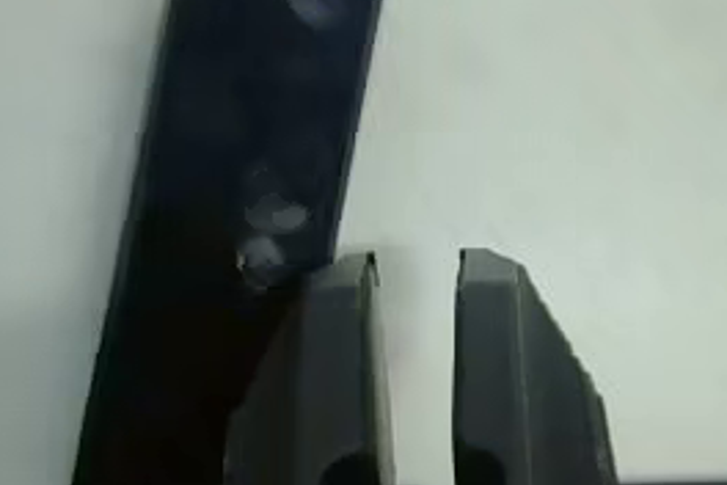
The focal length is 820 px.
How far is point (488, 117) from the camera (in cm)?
13.7
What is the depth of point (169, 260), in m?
0.113
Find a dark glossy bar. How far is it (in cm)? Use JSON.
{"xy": [229, 194], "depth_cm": 11.5}
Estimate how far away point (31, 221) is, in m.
0.116
